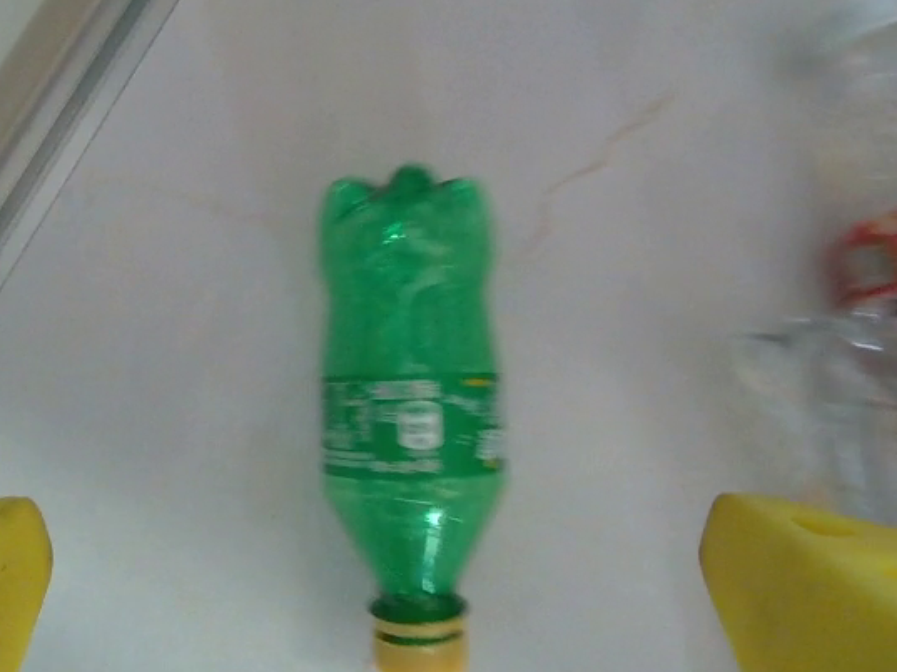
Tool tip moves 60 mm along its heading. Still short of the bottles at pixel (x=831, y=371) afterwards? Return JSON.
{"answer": true}
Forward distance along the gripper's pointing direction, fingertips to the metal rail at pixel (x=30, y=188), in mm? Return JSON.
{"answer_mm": 189}
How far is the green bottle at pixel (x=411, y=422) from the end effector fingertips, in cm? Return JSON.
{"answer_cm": 10.4}
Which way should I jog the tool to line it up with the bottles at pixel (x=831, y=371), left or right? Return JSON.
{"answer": "right"}
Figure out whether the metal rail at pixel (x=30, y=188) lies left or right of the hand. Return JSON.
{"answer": "left"}
